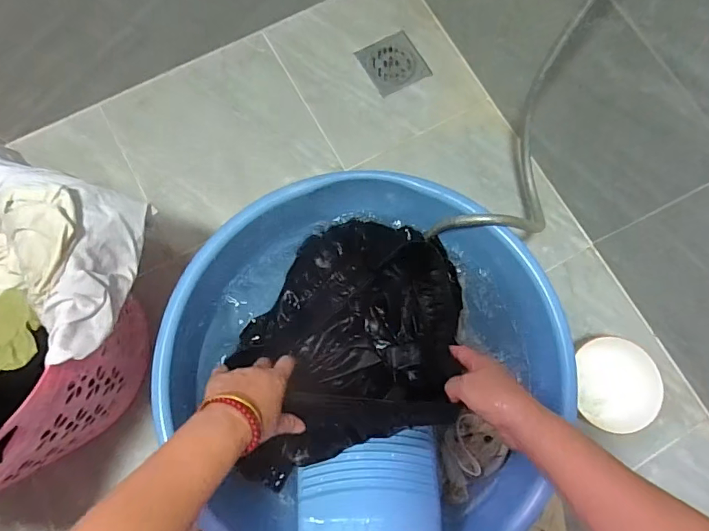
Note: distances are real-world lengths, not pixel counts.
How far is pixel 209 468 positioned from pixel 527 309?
42.3 cm

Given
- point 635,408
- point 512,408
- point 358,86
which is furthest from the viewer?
point 358,86

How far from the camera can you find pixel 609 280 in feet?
2.44

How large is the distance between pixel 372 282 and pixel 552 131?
0.36 meters

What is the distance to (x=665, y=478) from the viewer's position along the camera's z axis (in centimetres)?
67.4

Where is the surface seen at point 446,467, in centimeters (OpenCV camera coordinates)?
(12.0, 26.2, 60.2)

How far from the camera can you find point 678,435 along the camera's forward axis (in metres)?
0.69

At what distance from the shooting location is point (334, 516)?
504 millimetres

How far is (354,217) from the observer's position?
672mm

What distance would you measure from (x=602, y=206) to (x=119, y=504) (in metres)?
0.69

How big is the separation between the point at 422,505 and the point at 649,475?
1.289 ft

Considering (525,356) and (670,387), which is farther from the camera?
(670,387)

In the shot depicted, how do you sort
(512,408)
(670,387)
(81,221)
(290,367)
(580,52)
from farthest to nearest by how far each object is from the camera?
1. (670,387)
2. (580,52)
3. (290,367)
4. (81,221)
5. (512,408)

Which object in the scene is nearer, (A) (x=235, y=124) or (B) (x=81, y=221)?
(B) (x=81, y=221)

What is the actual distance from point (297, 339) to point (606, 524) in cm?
39.5

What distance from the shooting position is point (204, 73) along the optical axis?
81.8 cm

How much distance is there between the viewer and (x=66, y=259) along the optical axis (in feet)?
1.39

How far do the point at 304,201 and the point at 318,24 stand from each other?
0.42 meters

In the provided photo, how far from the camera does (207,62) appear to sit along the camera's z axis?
82.7 cm

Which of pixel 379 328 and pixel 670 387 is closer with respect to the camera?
pixel 379 328

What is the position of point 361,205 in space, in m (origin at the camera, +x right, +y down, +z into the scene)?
(0.010, -0.086, 0.664)

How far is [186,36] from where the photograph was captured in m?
0.80

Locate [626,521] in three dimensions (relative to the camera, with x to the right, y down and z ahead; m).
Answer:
(0.180, 0.169, 0.306)
